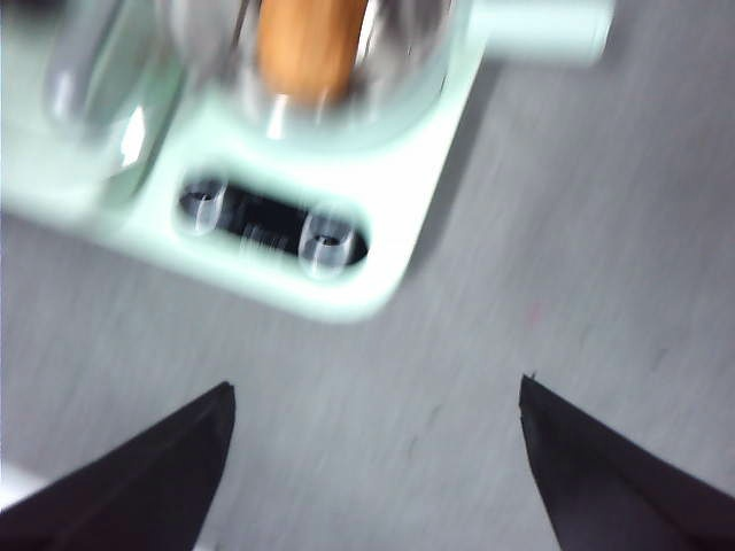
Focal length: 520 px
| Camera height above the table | 38.5cm |
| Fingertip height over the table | 25.9cm |
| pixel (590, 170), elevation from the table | 0.0cm |
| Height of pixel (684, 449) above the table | 0.0cm |
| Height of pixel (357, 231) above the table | 5.5cm |
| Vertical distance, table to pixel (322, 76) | 12.6cm |
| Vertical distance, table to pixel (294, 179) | 5.5cm |
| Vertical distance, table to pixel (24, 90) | 8.8cm |
